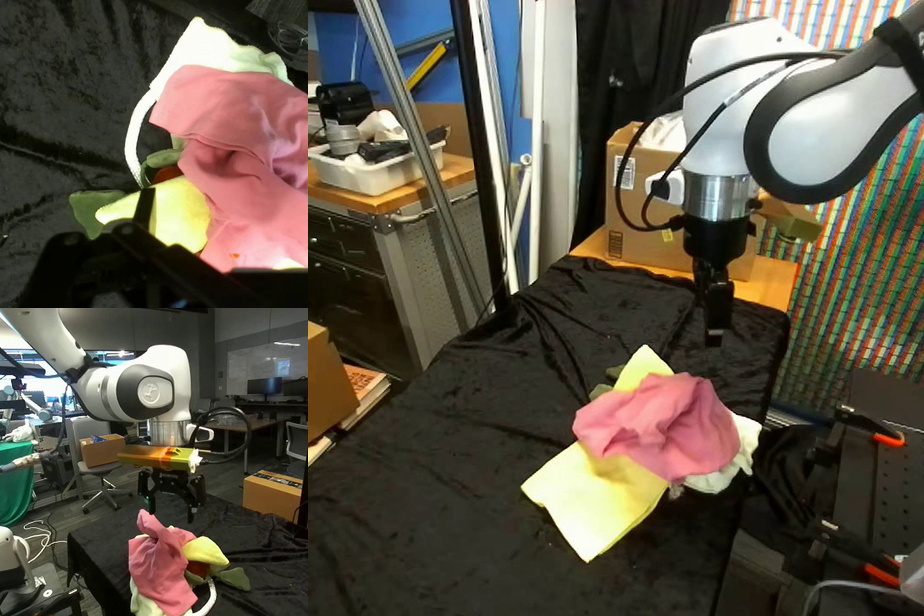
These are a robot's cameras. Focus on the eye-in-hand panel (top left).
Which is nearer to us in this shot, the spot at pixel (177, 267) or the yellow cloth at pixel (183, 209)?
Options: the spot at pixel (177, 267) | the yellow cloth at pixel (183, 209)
the spot at pixel (177, 267)
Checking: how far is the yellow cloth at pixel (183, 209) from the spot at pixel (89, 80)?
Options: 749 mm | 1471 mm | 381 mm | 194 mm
194 mm
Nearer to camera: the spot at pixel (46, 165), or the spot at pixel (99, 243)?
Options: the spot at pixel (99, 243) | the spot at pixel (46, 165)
the spot at pixel (99, 243)
